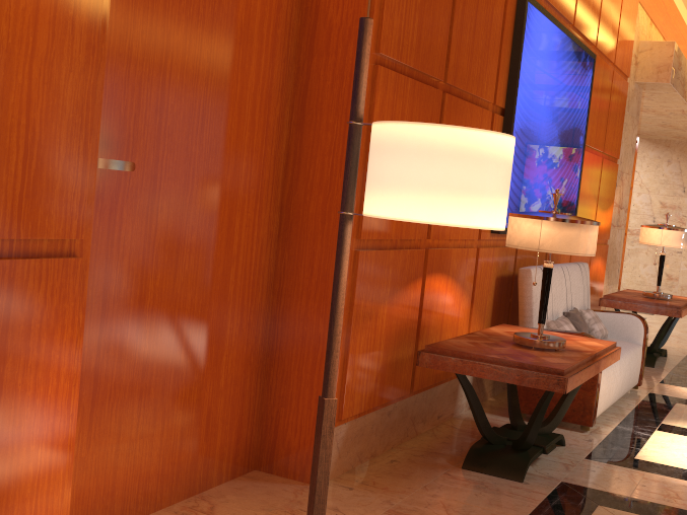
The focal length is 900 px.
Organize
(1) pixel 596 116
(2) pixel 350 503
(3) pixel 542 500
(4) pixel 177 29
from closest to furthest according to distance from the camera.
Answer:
(4) pixel 177 29 → (2) pixel 350 503 → (3) pixel 542 500 → (1) pixel 596 116

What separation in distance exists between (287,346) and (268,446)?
0.47 metres

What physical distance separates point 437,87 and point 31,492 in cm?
288

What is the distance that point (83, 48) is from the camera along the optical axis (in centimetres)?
235

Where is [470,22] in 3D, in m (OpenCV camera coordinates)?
(0.67, -1.24, 4.72)

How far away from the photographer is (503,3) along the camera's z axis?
515 centimetres

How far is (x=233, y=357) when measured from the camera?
3808 mm

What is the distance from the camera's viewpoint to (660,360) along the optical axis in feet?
27.7

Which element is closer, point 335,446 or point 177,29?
point 177,29

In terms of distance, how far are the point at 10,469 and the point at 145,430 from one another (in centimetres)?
106

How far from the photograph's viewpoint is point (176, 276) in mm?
3398

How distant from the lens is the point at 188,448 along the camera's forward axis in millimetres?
3600

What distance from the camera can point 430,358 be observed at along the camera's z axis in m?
4.20

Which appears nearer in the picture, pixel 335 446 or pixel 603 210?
pixel 335 446

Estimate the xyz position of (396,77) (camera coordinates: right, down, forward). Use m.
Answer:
(0.24, -0.80, 4.01)

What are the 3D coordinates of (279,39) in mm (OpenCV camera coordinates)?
(-268, -921, 3817)

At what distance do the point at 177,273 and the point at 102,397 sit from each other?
543 mm

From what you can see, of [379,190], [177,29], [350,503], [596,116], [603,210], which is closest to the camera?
[379,190]

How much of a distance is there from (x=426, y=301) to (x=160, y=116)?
6.40ft

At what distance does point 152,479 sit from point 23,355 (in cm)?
128

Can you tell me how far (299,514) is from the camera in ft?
11.7

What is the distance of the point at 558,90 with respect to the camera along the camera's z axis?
6249mm

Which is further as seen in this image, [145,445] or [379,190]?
[145,445]
